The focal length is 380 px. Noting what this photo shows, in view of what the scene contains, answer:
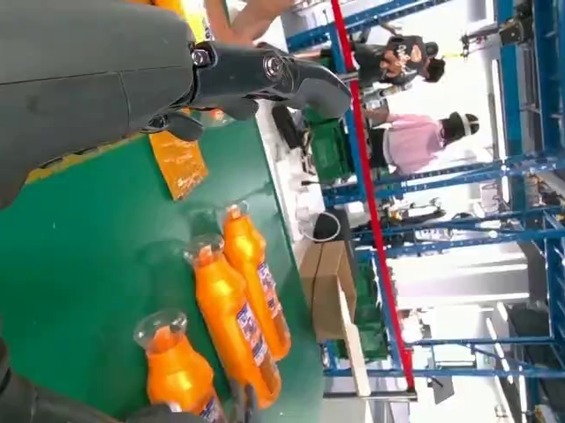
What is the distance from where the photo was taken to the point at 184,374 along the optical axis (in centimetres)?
40.5

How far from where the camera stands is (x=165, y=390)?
39.5cm

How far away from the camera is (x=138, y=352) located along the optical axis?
0.415 meters

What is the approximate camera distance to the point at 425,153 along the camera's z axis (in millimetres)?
2421

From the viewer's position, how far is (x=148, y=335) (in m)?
0.400

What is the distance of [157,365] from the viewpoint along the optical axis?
397mm

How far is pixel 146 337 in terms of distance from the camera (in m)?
0.398
